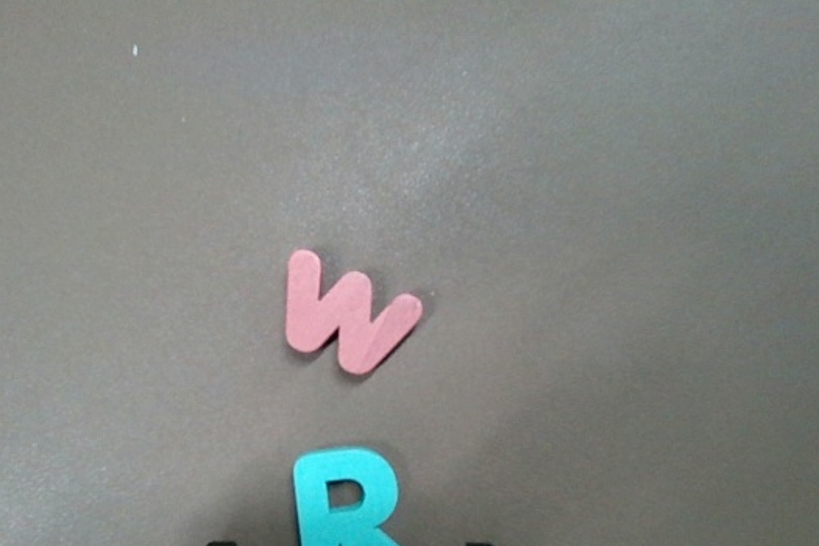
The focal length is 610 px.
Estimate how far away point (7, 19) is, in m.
0.154
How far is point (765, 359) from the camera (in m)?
0.166
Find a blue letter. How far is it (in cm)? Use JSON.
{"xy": [348, 528], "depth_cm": 15.0}
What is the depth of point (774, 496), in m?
0.165
